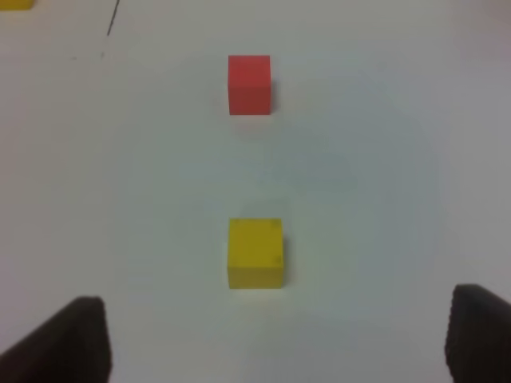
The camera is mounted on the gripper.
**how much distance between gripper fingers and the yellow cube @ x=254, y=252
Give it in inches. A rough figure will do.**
My estimate: 9 inches.

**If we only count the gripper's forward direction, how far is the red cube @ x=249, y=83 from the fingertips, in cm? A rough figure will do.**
34 centimeters ahead.

